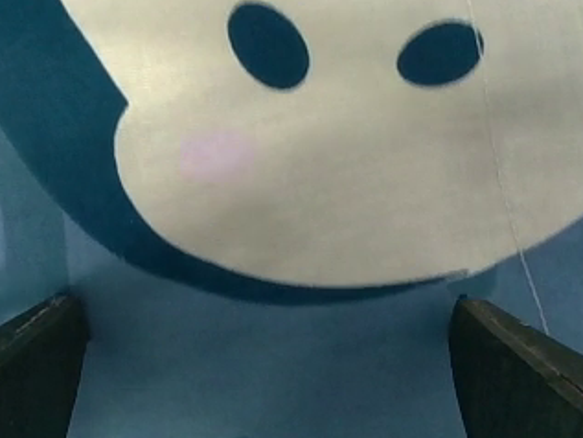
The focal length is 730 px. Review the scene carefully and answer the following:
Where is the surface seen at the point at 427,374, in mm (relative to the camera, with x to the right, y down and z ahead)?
(29, 33, 157)

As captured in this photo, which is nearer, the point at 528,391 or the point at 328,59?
the point at 528,391

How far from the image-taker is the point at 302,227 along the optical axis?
14.9cm

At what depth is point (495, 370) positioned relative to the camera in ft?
0.390

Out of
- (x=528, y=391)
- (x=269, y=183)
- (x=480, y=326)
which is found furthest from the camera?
(x=269, y=183)

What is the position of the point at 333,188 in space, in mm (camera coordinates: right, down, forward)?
(9, -6, 149)

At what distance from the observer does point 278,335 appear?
15.2 cm

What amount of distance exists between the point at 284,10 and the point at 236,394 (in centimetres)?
8.0

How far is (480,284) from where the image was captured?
15.6cm

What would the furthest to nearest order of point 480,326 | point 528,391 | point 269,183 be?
point 269,183 → point 480,326 → point 528,391

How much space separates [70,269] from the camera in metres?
0.145

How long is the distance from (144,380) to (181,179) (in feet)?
0.140

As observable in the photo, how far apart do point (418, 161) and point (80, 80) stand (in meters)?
0.070

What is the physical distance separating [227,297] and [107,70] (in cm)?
5.2

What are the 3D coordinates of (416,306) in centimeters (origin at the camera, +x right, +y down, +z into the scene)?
(2.6, 1.8, 15.5)

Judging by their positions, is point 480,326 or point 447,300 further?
point 447,300

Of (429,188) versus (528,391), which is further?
(429,188)

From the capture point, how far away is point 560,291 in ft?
0.519

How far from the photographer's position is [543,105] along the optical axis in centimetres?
15.2

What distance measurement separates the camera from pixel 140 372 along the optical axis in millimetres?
150

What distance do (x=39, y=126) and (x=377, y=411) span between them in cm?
9.2

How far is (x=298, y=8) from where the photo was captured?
144 millimetres

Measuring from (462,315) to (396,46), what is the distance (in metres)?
0.055
